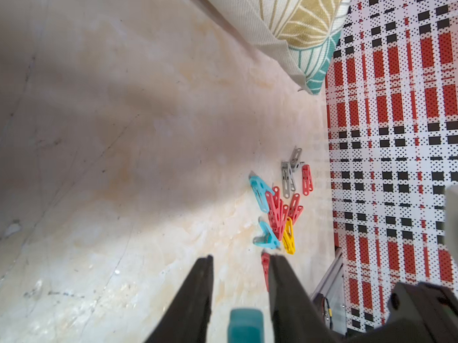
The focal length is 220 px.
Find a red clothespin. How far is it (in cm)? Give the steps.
Pixel: (308, 183)
Opposite edges: (307, 164), (308, 194)
Size in the image = √((308 - 307)² + (194 - 164)²) = 30 px
Real size ≈ 5.7 cm
Distance from the camera = focal length · real size / size in the image = 220 · 5.7 / 30 = 41.8 cm
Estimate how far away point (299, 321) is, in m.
0.061
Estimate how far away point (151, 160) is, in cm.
18.4
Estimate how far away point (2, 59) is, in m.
0.118
